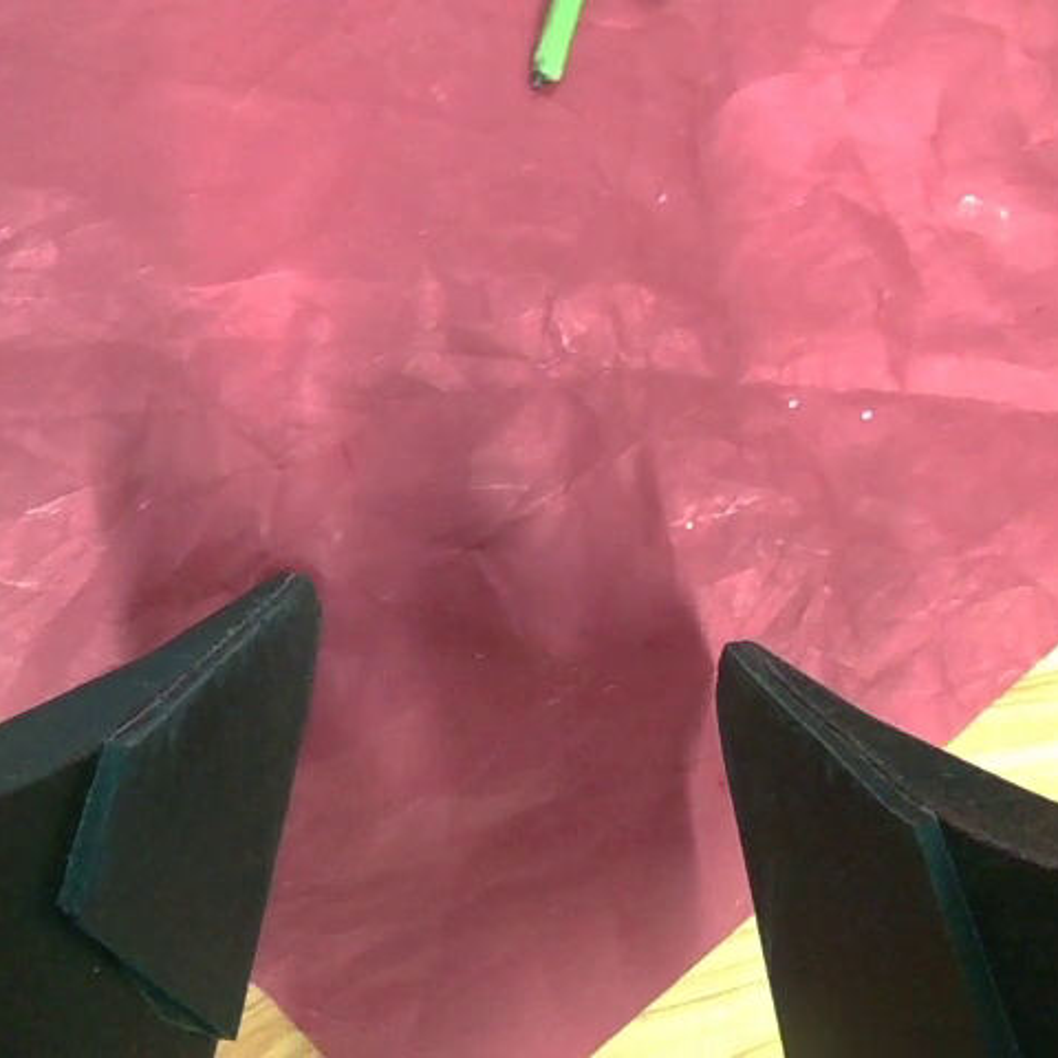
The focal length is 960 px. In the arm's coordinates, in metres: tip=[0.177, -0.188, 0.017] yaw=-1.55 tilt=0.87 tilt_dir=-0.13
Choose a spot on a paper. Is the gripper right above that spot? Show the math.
Paper: at (783, 340)
Going straight down, the gripper lands at: (494, 651)
Gap right in the image ≈ 0.048 m
Gap up in the image ≈ 0.052 m
Image right, in the arm's axes = (cos(yaw), sin(yaw)) = (cos(-1.55), sin(-1.55)) = (0.021, -1.000)
Image up, in the arm's axes = (-sin(yaw), cos(yaw)) = (1.000, 0.021)
Move = gap right × image right + gap up × image up = 0.048 × (0.021, -1.000) + 0.052 × (1.000, 0.021) = (0.053, -0.047) m
Target = tip + move = (0.177, -0.188) + (0.053, -0.047) = (0.230, -0.235) m
Length of the move = √(0.053² + (-0.047)²) = 0.071 m
Lined up (within 0.02 m)? 0.071 ≥ 0.02, so no
